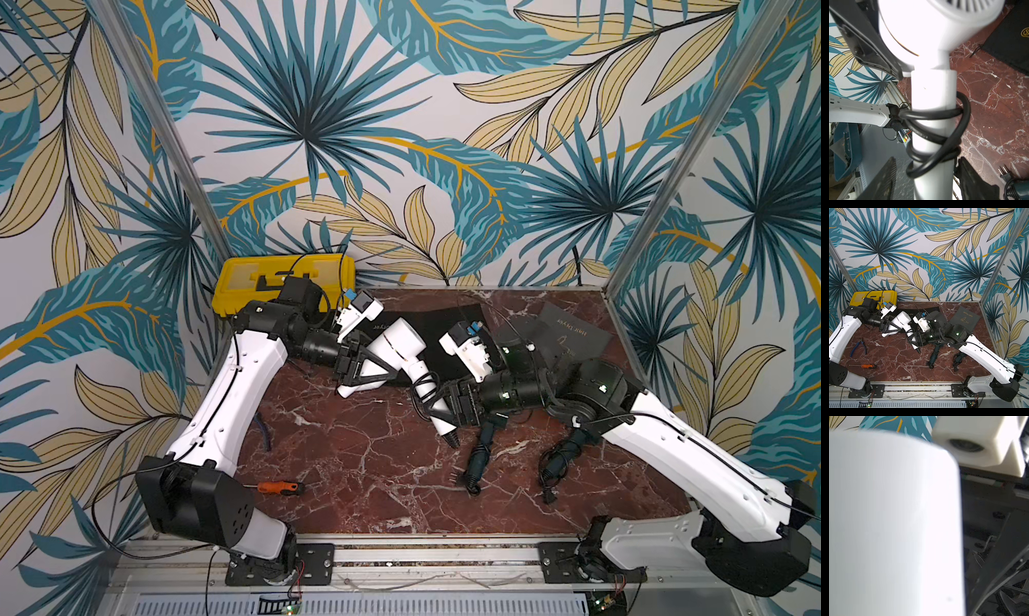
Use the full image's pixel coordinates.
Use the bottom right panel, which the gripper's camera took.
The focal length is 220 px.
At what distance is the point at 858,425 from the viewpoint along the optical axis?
686mm

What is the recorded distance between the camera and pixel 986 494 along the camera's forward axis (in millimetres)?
183

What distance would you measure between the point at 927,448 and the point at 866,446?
16mm

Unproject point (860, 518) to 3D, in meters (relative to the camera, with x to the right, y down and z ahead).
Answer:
(-0.014, 0.000, 0.046)

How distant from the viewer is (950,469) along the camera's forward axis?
2.62 inches

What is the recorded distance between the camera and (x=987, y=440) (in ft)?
0.384

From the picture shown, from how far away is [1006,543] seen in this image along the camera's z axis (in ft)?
0.555

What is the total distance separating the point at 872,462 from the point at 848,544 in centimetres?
1.8

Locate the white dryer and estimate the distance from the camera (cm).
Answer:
(846, 547), 4.4 cm

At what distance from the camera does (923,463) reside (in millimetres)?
56

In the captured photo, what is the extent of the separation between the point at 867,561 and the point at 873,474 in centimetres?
1.8

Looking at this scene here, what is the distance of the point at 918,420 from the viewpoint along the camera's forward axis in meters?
0.725

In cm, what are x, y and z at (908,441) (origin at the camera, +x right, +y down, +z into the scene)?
(-0.5, -1.6, 5.4)

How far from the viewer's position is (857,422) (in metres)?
0.679
